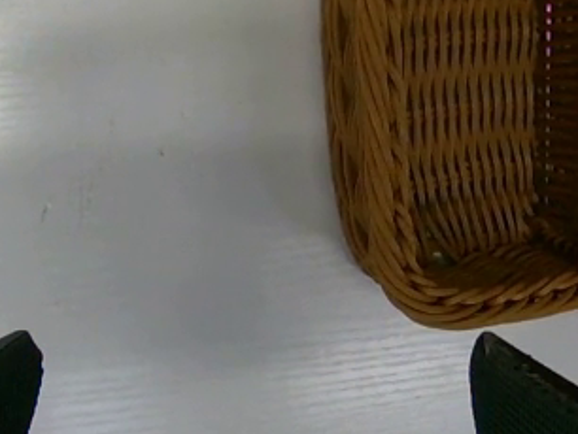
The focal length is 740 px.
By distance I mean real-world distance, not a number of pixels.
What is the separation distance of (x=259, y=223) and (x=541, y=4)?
154 mm

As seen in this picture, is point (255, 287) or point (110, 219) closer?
point (110, 219)

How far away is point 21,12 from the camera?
10.72 inches

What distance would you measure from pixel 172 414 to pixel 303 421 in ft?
0.20

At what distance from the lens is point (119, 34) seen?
0.28 m

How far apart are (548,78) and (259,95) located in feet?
0.42

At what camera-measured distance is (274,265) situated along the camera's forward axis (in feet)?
1.04

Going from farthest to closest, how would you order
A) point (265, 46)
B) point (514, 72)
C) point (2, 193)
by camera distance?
point (514, 72)
point (265, 46)
point (2, 193)

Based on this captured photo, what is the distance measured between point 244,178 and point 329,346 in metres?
0.09

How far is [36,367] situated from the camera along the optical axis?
0.486ft

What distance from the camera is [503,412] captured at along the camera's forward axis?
0.403 ft

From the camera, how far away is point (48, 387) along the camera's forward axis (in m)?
0.30

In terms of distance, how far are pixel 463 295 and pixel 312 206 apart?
0.254ft

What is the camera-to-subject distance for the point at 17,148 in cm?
27.9

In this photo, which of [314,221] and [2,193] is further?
[314,221]

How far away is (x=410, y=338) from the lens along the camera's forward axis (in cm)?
34.5

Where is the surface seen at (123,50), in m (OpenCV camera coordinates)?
(-0.063, -0.063, 0.286)

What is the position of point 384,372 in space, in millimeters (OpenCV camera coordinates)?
(44, 73, 344)

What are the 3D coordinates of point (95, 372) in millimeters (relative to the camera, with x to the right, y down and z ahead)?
(-80, 64, 301)

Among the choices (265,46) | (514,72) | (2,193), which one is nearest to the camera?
(2,193)

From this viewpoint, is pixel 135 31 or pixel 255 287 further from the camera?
pixel 255 287

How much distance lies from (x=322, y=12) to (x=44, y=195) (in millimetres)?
132

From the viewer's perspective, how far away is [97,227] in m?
0.29
